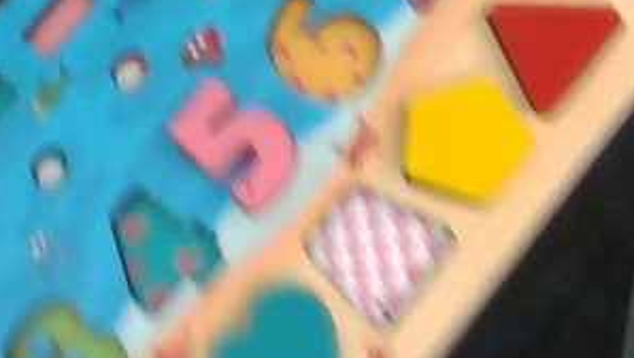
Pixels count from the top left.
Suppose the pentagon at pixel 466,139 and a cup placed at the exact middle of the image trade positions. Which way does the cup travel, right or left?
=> Right
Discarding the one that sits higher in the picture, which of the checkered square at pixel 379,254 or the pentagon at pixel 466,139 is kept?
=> The checkered square
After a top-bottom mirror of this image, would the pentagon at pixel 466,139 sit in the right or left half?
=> Right
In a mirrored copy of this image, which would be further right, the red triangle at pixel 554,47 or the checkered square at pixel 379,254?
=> The checkered square
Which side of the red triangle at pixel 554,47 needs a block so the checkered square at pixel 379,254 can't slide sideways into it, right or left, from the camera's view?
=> Left
